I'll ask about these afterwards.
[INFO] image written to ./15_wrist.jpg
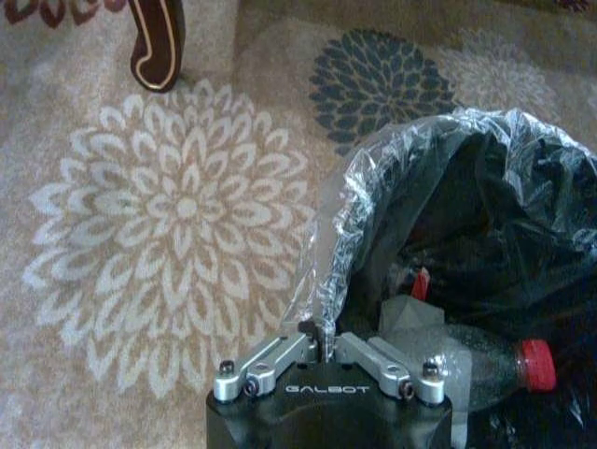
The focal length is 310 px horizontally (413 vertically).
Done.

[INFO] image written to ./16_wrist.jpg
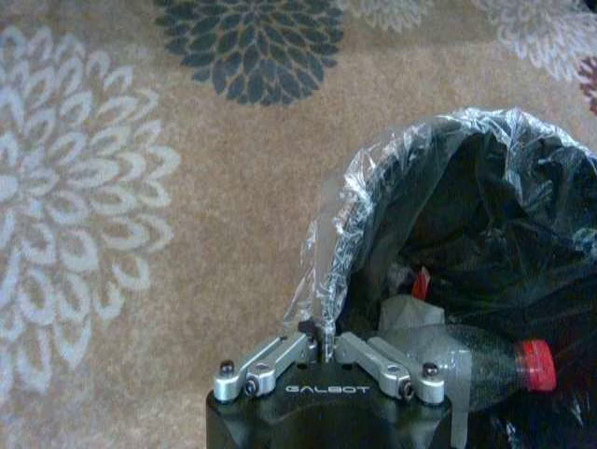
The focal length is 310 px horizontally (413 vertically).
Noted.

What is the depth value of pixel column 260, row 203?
roughly 48.6 cm
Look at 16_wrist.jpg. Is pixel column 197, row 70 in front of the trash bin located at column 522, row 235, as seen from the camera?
no
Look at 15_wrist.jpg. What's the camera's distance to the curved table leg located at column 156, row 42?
roughly 51.1 cm
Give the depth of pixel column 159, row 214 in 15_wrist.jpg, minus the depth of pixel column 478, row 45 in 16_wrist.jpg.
-22.8 cm
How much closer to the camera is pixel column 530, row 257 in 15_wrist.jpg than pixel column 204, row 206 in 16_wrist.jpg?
24.7 cm
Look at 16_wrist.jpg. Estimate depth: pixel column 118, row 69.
roughly 50.6 cm
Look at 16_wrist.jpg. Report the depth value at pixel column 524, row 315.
roughly 23.9 cm
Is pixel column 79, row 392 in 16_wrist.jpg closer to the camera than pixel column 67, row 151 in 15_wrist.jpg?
yes
